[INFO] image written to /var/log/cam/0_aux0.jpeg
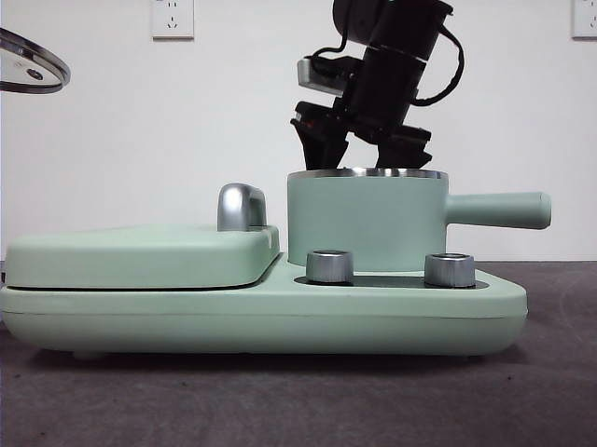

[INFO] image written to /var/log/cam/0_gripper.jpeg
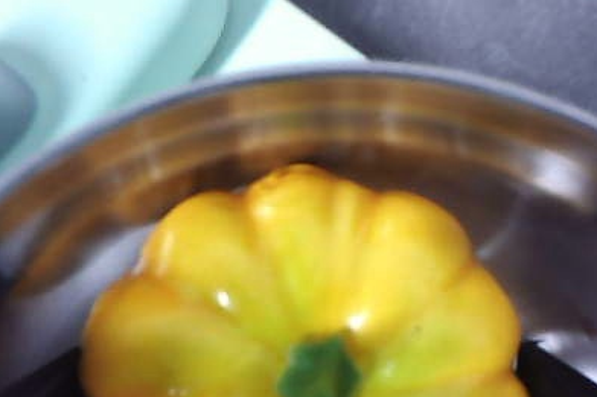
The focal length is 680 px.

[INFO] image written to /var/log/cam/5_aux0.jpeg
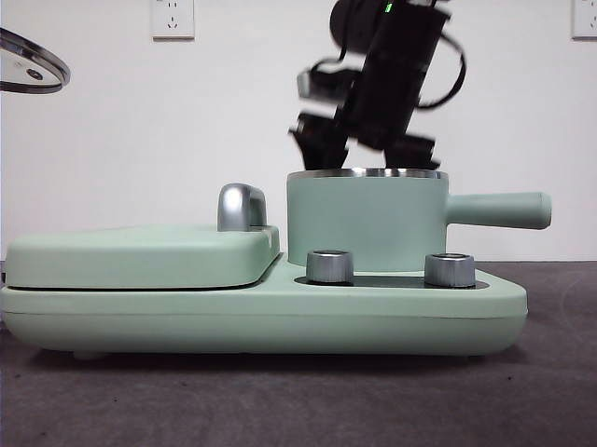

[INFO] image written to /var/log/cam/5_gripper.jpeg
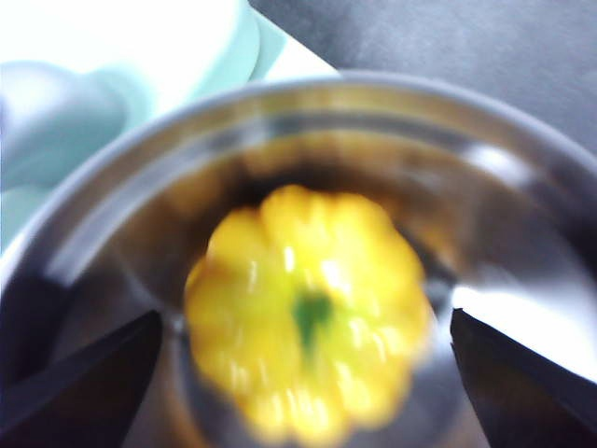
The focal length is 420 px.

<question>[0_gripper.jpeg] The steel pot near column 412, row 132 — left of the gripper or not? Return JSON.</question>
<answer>{"estimate": false}</answer>
